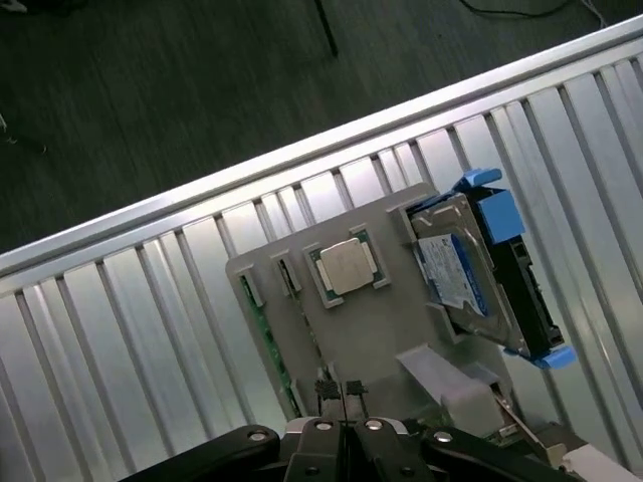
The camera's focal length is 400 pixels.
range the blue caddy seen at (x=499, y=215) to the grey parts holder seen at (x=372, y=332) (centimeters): 18.4
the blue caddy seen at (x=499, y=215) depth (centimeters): 22.0
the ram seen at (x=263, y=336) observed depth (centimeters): 33.8
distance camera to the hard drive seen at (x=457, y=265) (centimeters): 27.3
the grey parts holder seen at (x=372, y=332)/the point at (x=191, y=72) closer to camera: grey parts holder seen at (x=372, y=332)
